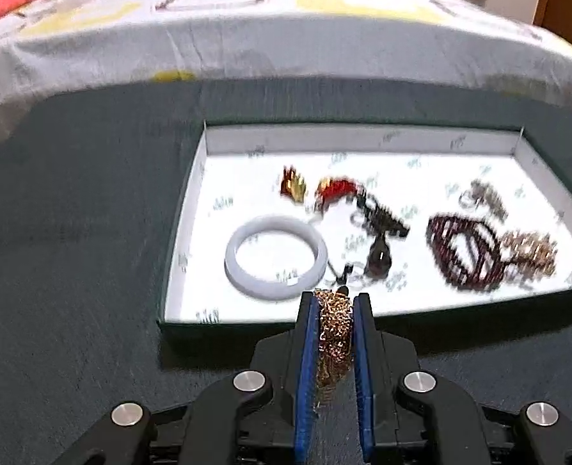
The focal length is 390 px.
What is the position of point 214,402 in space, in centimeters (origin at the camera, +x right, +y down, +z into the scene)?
(-1.5, 3.4, 7.3)

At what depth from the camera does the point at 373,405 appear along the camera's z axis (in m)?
0.071

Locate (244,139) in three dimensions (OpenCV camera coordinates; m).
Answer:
(-0.039, -0.085, 0.355)

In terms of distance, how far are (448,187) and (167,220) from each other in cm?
24.2

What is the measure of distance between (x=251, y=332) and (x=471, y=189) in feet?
0.798

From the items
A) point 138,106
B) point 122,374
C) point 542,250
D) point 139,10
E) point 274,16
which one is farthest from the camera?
point 139,10

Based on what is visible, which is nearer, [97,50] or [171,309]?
[171,309]

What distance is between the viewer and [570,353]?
8.10 inches

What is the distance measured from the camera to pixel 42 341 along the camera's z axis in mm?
217

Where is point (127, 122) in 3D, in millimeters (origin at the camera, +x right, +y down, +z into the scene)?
(-190, -125, 427)

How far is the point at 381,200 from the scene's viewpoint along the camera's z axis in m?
0.318

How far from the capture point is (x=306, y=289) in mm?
250

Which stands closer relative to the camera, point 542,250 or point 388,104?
point 542,250

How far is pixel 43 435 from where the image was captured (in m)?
0.173

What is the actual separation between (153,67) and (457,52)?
1.603ft

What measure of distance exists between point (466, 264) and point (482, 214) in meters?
0.066

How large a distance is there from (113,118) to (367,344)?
45.4 cm

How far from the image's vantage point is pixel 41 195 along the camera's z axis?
0.321m

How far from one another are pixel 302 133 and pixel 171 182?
127 millimetres

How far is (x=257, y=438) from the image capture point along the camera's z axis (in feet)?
0.218

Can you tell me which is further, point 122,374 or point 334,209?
point 334,209

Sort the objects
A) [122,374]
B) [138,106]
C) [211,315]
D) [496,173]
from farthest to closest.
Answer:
1. [138,106]
2. [496,173]
3. [211,315]
4. [122,374]

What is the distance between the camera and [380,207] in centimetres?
29.2
